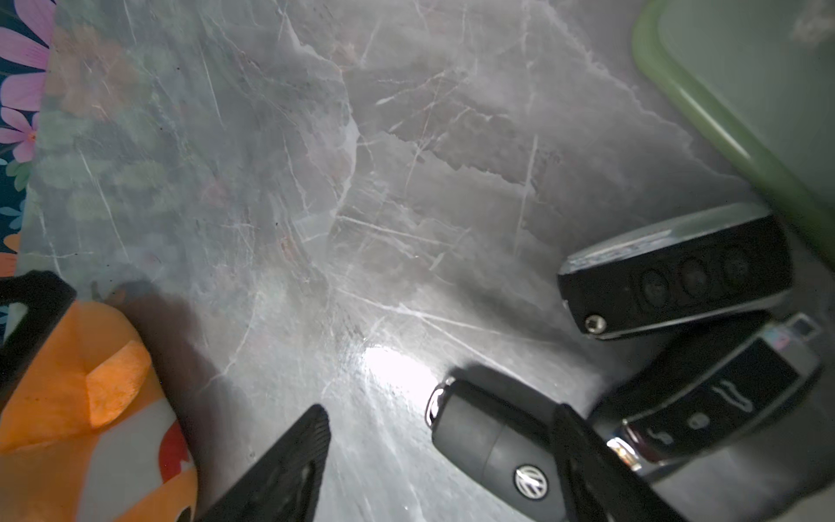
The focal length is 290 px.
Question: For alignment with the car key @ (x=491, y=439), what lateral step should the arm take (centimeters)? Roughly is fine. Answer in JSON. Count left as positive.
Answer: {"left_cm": -3}

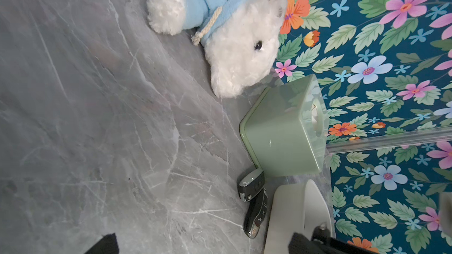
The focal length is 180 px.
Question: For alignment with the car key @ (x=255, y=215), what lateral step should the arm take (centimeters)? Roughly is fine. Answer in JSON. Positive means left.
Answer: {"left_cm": -8}

